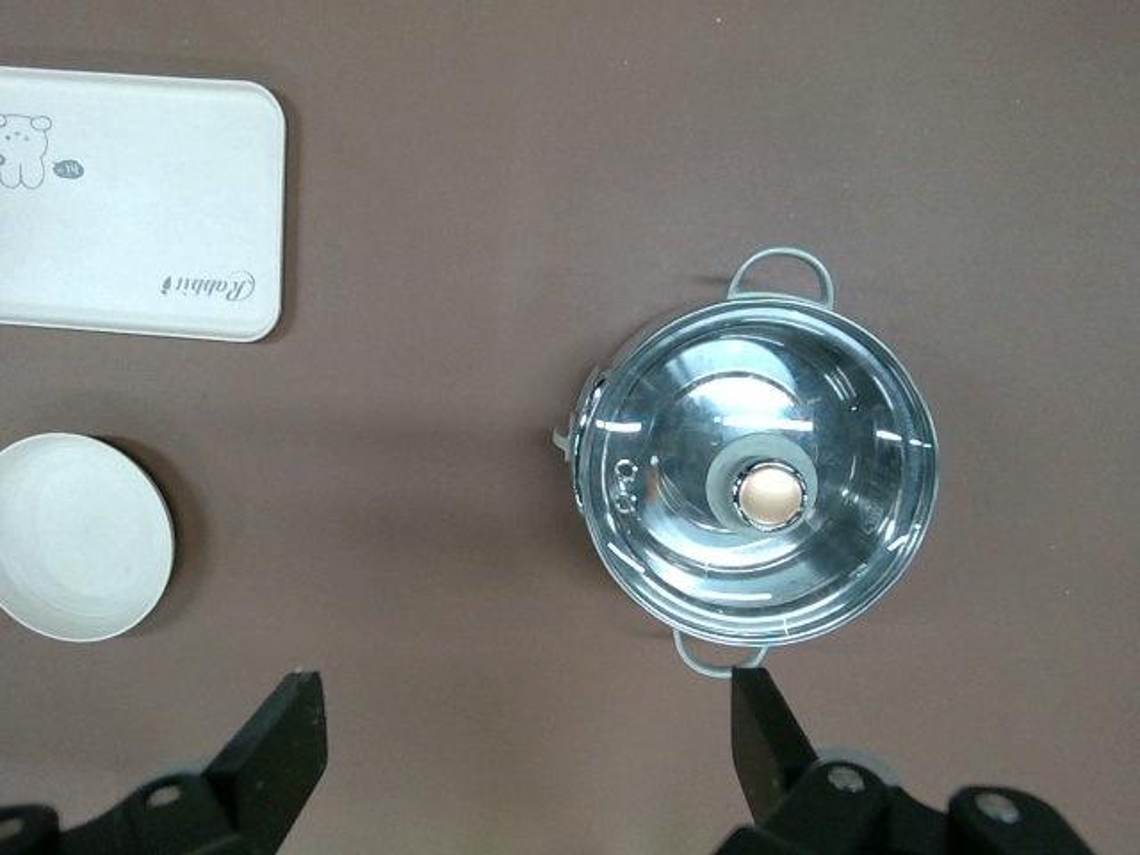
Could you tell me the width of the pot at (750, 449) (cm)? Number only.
24.3
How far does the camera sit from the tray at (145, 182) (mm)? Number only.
604
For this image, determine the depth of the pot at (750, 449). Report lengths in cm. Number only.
43.2
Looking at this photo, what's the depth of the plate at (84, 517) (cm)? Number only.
64.8
